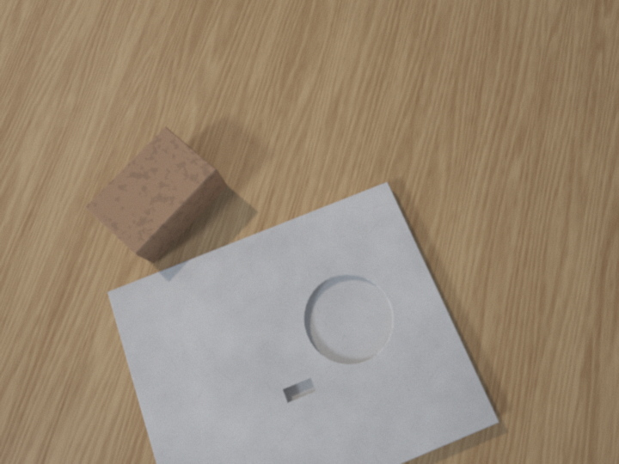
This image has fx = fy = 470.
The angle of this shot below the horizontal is 76 degrees.
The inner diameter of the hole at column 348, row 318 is 2 inches.
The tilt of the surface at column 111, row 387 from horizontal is 0 degrees.
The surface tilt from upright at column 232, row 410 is 90 degrees.
